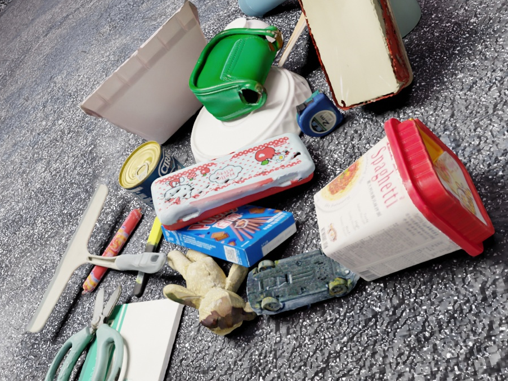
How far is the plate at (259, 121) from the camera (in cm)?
75.7
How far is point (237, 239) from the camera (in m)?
0.615
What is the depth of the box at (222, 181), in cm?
63.7
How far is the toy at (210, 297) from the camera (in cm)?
60.2
